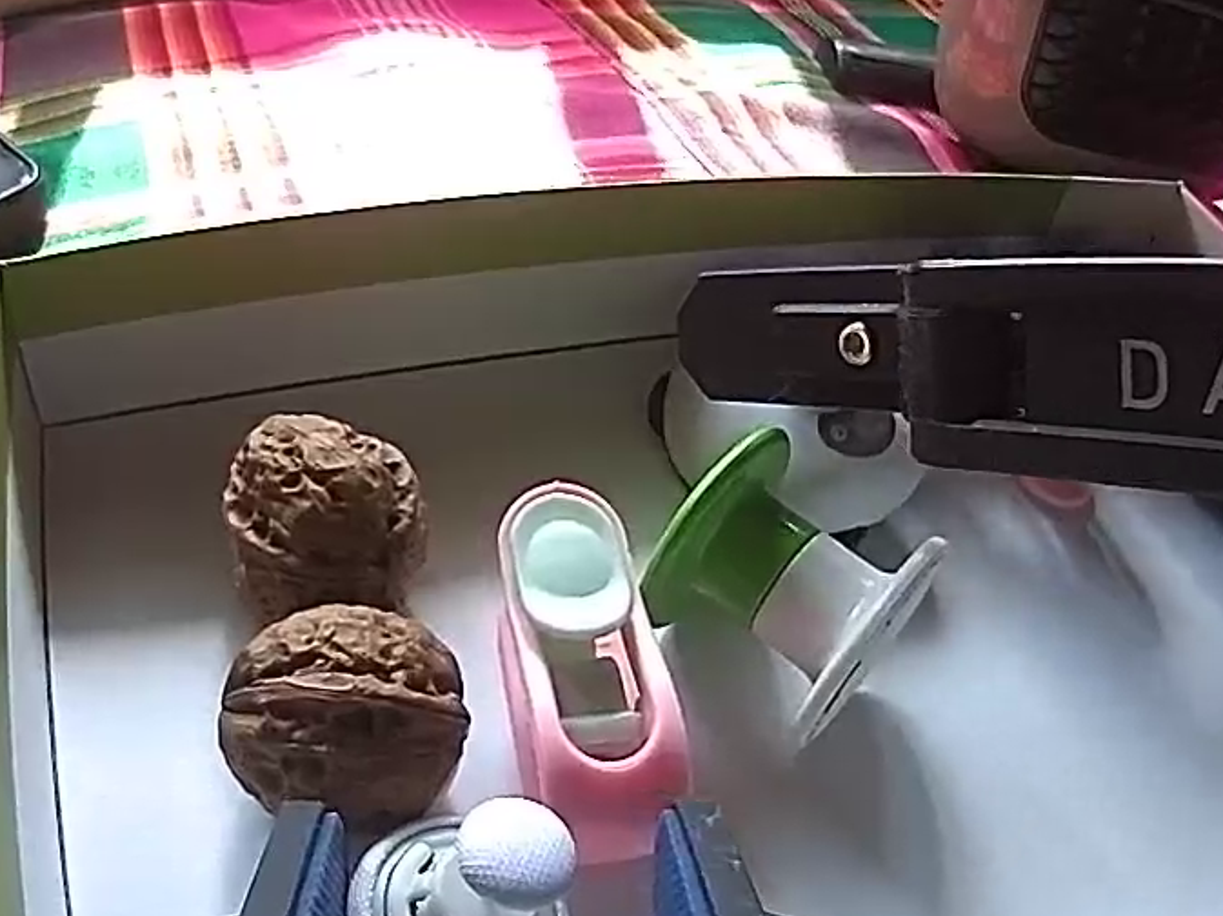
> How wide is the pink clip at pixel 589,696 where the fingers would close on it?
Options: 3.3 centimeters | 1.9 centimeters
1.9 centimeters
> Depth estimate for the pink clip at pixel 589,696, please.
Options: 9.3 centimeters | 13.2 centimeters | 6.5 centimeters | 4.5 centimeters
13.2 centimeters
